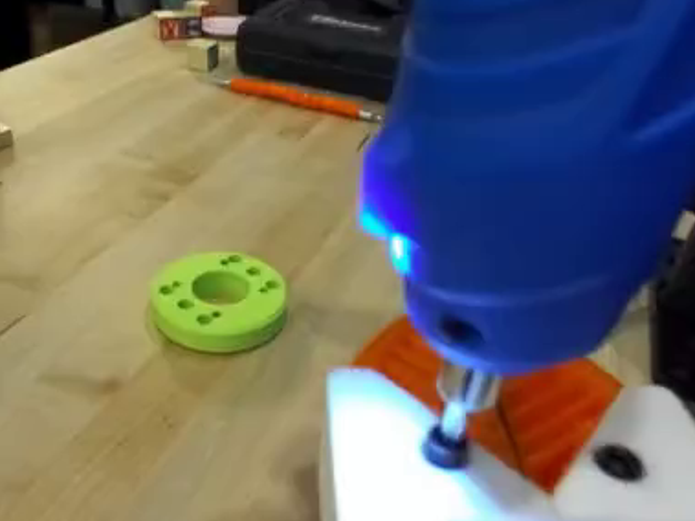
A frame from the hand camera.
What's the distance to the spot at <103, 222> from the camera position (inches)? No need to be exact.
About 20 in

Which one is farther, camera-wise: the spot at <639, 147> or the spot at <0, 422>?
The spot at <0, 422>

the camera and the spot at <87, 331> more than 30 in apart?
No

The spot at <503, 369> or the spot at <198, 65>, which one's closer?
The spot at <503, 369>

Estimate the distance that separates the spot at <103, 217> and the spot at <0, 422>. Use inches. No need to be exact.
About 8 in

The spot at <103, 217> — depth (inches)? No need to be exact.
About 20 in

Say how far the spot at <639, 147> is from the spot at <198, 65>. Use inches. No need to be exact.
About 31 in

